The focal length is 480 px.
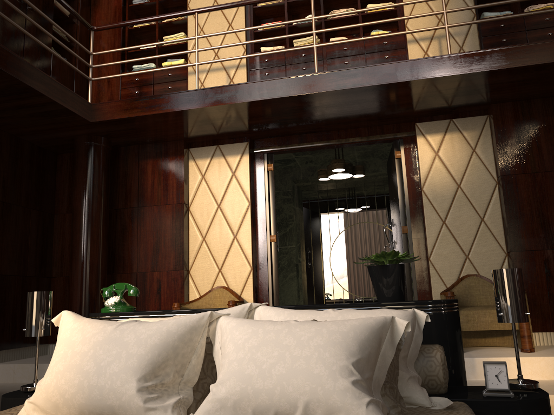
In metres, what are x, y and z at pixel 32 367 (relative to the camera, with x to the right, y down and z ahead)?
(-1.89, 1.24, 3.71)

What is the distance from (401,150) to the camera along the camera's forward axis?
169 inches

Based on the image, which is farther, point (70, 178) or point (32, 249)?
point (70, 178)

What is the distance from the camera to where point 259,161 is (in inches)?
179

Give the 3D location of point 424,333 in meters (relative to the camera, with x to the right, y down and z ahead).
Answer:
(0.54, 0.46, 1.75)

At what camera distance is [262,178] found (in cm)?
451

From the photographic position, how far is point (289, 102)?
12.3 ft

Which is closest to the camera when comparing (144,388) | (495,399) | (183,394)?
(144,388)

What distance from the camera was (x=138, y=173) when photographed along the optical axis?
4554mm

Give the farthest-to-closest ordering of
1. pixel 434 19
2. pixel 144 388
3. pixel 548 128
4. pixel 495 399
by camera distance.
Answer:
pixel 434 19 > pixel 548 128 > pixel 495 399 > pixel 144 388

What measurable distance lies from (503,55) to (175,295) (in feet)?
10.6

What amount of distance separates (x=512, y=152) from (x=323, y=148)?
1.59 meters

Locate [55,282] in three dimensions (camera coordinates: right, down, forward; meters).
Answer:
(-2.09, 0.71, 4.53)

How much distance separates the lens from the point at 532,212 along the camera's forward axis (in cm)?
373

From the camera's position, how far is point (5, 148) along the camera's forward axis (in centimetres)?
411

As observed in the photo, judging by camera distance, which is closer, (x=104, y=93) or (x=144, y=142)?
(x=144, y=142)

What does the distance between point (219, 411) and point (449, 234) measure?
3.22m

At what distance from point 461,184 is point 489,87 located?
0.80 meters

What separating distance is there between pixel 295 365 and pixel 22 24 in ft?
14.0

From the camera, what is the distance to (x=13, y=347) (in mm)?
4016

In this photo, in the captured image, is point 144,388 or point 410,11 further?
point 410,11

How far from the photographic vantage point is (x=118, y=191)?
4553mm

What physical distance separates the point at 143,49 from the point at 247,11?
1175mm
